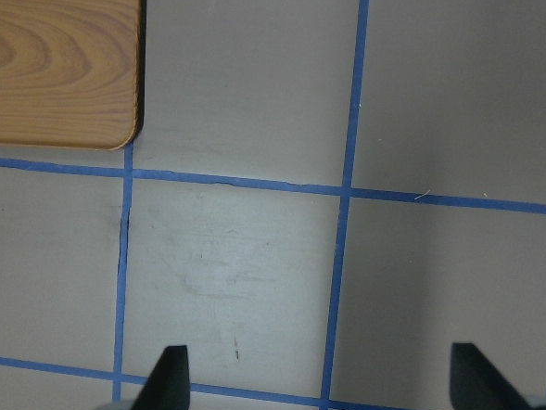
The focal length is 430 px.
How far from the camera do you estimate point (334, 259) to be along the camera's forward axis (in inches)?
18.29

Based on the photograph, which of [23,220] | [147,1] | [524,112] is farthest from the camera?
[23,220]

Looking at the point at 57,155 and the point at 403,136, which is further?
the point at 57,155

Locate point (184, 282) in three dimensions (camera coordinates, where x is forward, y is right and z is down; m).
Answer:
(0.485, -0.100, 0.087)

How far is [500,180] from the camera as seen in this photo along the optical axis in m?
0.437

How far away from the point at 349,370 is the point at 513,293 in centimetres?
19.3

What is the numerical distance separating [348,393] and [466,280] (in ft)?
0.591

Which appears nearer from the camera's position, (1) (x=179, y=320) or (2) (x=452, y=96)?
(2) (x=452, y=96)

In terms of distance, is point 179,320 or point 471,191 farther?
point 179,320

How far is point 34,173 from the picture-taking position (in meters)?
0.491

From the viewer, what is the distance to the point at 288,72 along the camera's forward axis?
45.0cm

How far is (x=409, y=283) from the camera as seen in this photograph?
1.505 ft

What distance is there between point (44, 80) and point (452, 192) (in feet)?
1.506

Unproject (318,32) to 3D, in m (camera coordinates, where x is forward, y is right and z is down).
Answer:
(0.442, 0.047, -0.180)

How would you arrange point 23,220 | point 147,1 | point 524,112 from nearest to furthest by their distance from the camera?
point 524,112 → point 147,1 → point 23,220

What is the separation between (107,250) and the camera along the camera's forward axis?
1.612 ft

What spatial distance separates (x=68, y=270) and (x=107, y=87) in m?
0.212

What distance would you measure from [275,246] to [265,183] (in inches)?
2.75

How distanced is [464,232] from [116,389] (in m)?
0.431

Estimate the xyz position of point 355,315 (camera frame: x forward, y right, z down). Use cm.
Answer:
(46.8, 9.0, 12.1)

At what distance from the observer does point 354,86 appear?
1.456 ft

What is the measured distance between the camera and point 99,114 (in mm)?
473

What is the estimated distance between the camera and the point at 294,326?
18.77 inches
